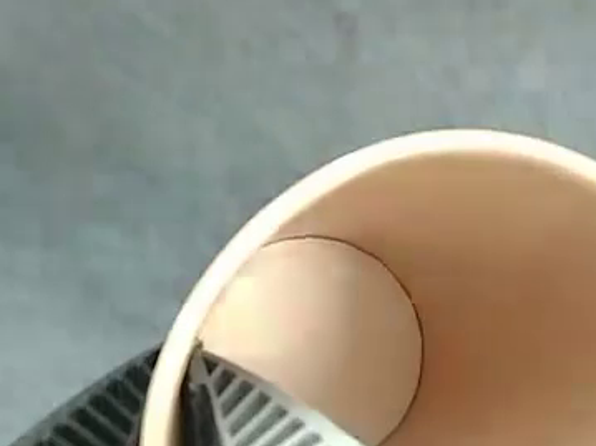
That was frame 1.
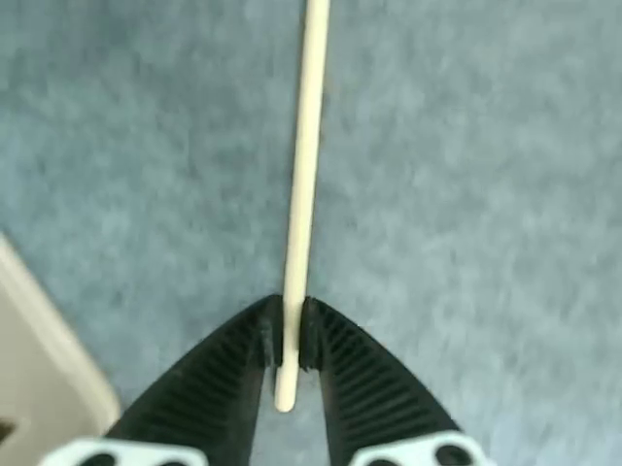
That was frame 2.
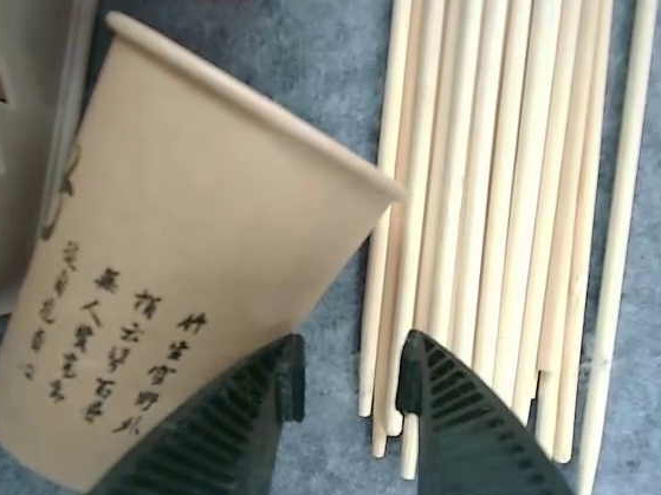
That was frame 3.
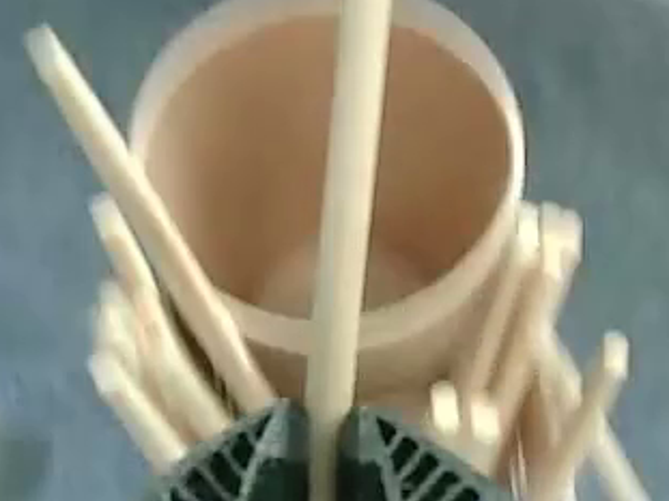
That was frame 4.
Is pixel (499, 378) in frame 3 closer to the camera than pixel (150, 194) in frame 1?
yes
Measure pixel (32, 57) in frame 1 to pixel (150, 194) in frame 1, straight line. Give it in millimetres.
69 millimetres
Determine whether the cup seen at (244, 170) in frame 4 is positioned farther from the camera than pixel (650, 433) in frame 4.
no
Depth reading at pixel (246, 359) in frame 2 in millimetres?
102 millimetres
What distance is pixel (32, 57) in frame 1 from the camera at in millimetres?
268 millimetres
